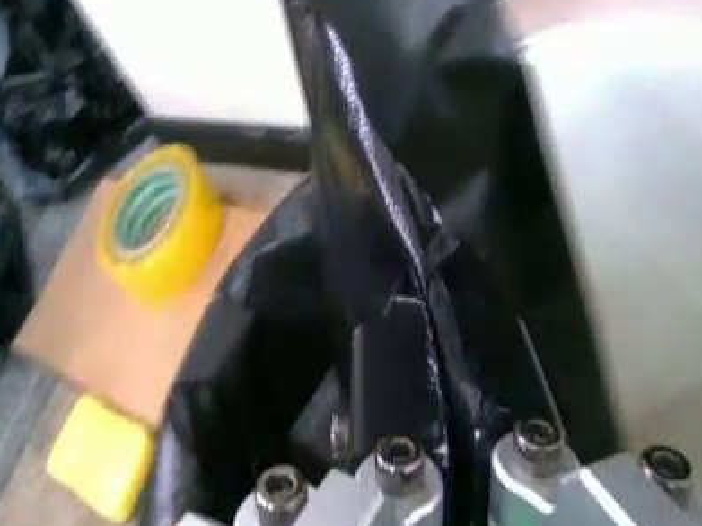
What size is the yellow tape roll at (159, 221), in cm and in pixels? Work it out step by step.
Real span ≈ 12.5 cm
Edge pixels: (120, 182), (204, 265)
Apparent span = √((204 − 120)² + (265 − 182)²) = 118 px
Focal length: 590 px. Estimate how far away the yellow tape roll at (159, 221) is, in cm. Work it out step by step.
Distance from the camera = focal length × real span ÷ apparent span = 590 × 12.5 ÷ 118 = 62.5 cm
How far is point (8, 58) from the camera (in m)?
0.925
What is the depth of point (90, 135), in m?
0.823
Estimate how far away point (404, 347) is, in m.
0.112
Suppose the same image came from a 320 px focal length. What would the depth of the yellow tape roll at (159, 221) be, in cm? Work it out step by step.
Distance from the camera = focal length × real span ÷ apparent span = 320 × 12.5 ÷ 118 = 33.9 cm
